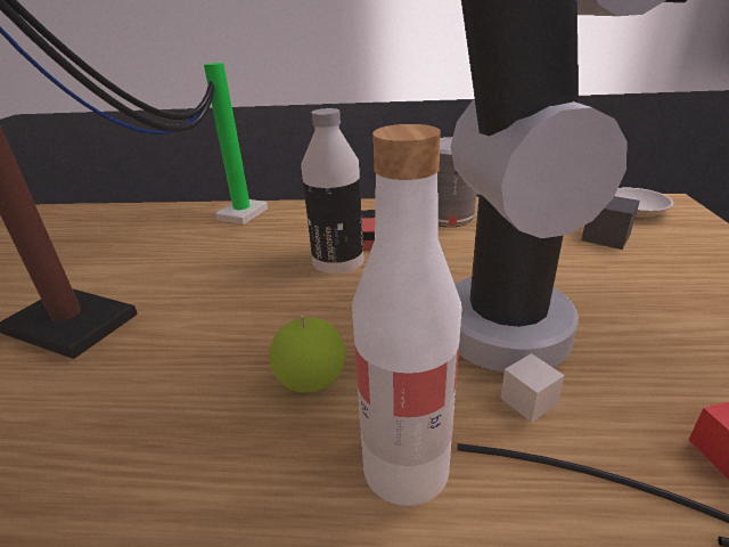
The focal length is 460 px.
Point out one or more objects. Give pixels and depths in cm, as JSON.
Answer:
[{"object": "bottle", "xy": [407, 325], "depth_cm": 22.5}, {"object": "cube", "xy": [531, 386], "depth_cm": 34.0}]

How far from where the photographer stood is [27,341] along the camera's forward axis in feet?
1.51

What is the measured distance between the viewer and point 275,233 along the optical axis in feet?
2.17

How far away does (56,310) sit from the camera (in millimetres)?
461

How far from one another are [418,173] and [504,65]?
14.4 centimetres

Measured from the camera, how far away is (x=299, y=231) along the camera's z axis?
0.66 meters

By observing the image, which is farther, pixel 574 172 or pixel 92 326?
pixel 92 326

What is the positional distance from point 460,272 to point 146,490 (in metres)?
0.38

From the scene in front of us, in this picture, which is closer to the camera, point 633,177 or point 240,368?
point 240,368

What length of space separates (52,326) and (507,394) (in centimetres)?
44.0

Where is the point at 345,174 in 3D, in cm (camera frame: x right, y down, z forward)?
(-2.0, -10.7, 49.7)

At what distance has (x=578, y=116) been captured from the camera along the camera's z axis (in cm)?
29.3

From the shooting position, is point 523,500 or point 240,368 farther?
point 240,368

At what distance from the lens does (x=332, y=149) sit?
0.49 metres

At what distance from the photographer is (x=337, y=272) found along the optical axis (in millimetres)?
554

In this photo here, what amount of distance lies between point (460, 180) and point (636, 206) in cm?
21.5

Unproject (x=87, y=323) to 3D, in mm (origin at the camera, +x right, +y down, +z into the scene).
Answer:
(-280, 50, 463)

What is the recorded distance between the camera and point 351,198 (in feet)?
1.69
